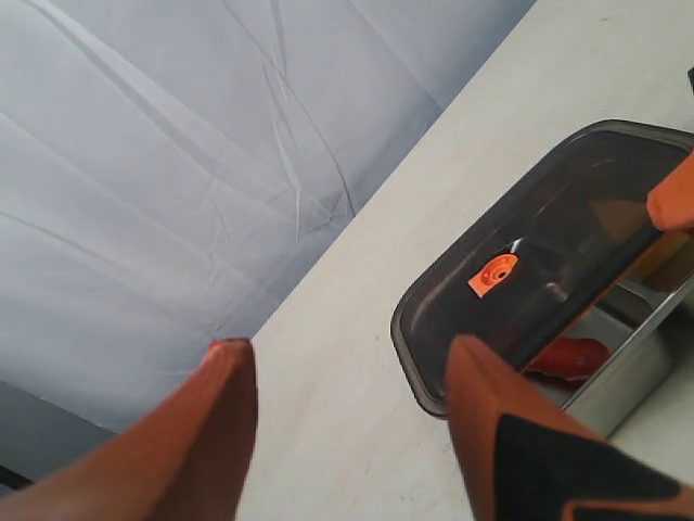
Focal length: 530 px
Question: Has pixel (x=49, y=306) got more than 47 inches of space between it and the camera?
[A] No [B] Yes
Answer: [A]

Question: Depth-wise, pixel (x=117, y=232) or pixel (x=527, y=155): which comes first?
[A] pixel (x=527, y=155) [B] pixel (x=117, y=232)
Answer: [A]

Question: i need the depth for pixel (x=460, y=151)
[A] 27 inches [B] 45 inches [C] 75 inches
Answer: [A]

Question: Could you work out the distance between pixel (x=18, y=396) and pixel (x=117, y=232)?
[A] 10 inches [B] 20 inches [C] 42 inches [D] 88 inches
Answer: [A]

Question: Pixel (x=102, y=408) is less than 60 inches from camera, true?
[A] Yes [B] No
Answer: [A]

Question: What depth would a depth sensor at the camera report for pixel (x=311, y=74)?
[A] 13 inches [B] 29 inches
Answer: [B]

